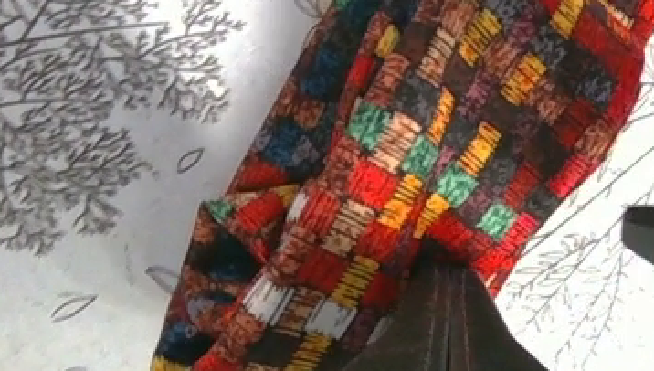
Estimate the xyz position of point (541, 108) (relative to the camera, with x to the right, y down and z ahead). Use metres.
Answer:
(0.036, -0.013, 0.129)

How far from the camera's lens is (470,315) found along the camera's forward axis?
4.52 inches

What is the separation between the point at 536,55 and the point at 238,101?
0.180ft

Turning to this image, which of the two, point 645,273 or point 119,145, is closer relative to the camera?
point 119,145

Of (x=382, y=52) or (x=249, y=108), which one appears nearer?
(x=382, y=52)

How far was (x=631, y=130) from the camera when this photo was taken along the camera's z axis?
17.7 cm

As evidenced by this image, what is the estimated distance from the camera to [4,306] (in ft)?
0.48

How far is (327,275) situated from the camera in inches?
4.88

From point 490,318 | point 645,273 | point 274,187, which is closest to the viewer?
point 490,318

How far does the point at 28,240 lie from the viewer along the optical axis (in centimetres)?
14.4

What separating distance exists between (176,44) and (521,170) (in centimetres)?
6.4

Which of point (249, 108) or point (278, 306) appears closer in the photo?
point (278, 306)

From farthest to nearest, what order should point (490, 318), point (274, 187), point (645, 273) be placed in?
point (645, 273) > point (274, 187) > point (490, 318)

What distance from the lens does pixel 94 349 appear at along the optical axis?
151 millimetres

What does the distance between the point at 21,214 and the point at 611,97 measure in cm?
10.3

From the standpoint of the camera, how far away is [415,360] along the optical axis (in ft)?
0.32

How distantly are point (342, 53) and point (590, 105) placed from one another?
0.149ft

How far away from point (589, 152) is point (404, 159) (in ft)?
0.12

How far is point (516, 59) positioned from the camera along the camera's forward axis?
126mm

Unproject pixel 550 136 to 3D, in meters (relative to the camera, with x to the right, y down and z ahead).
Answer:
(0.038, -0.008, 0.131)

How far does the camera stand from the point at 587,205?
0.583ft

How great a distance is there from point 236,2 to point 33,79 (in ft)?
0.12

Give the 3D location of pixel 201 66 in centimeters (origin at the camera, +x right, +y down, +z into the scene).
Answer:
(-2.1, -2.1, 14.5)
